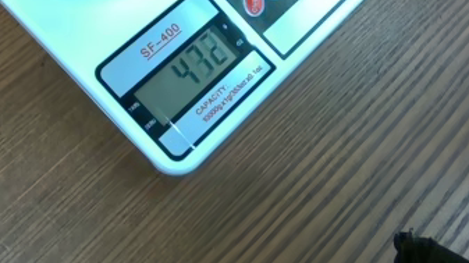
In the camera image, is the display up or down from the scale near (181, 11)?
down
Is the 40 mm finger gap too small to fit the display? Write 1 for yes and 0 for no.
0
